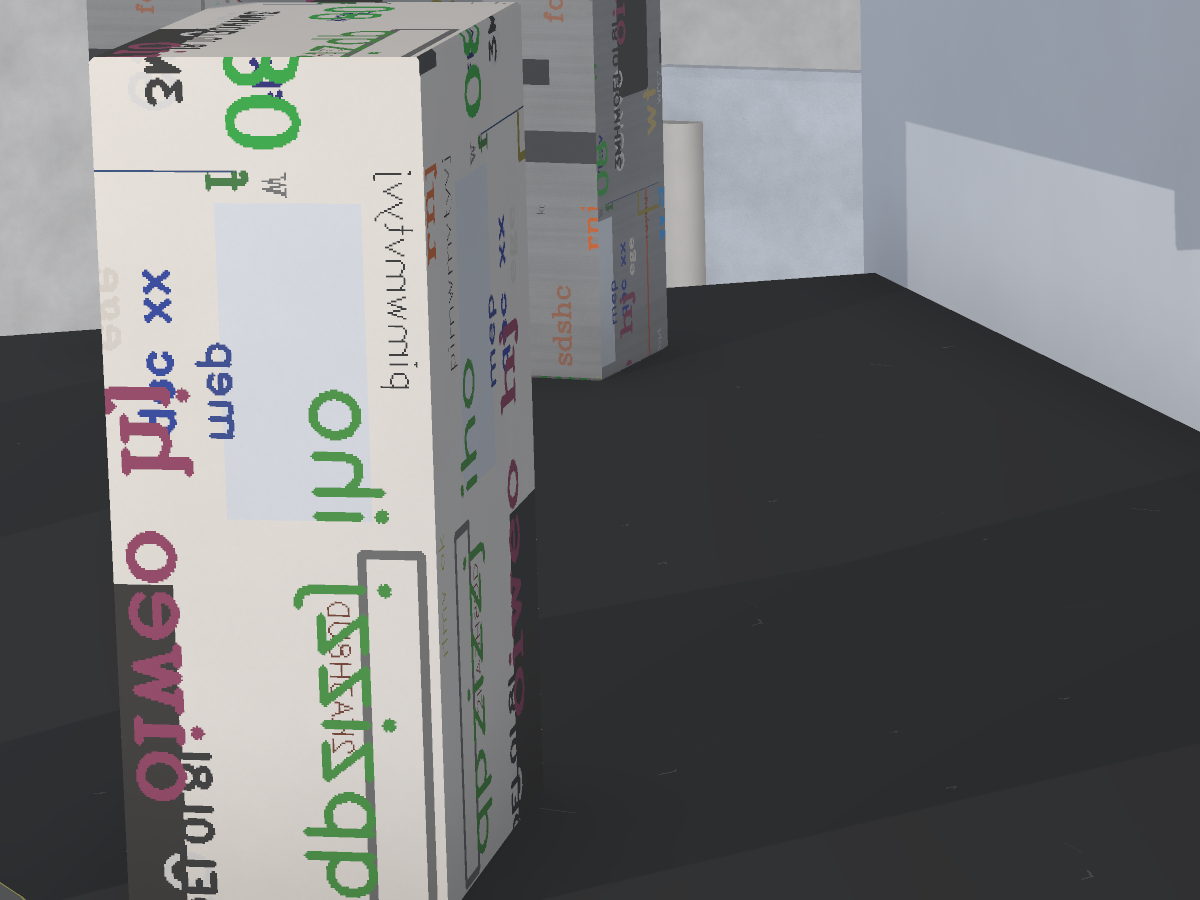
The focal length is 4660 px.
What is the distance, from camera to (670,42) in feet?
14.633

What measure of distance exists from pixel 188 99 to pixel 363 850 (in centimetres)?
14.9

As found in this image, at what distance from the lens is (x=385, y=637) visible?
890 millimetres

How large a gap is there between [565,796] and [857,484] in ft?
1.013

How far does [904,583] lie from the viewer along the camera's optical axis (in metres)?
1.160

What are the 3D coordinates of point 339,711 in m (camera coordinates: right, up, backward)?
(-0.050, -0.050, -0.895)

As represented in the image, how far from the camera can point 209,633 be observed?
35.29 inches

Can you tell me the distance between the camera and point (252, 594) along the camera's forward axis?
893mm

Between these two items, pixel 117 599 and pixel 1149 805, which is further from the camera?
pixel 1149 805

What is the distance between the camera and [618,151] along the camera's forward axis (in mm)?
1429

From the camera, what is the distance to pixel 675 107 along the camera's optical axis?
2.654m

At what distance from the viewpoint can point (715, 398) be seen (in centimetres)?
139.6

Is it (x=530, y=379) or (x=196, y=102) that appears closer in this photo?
(x=196, y=102)

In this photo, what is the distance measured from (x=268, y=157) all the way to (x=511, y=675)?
0.135 m

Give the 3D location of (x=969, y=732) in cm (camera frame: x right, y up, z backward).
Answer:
(8.1, -6.2, -102.3)

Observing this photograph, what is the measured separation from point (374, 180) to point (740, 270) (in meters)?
1.791

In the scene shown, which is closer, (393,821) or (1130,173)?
(393,821)
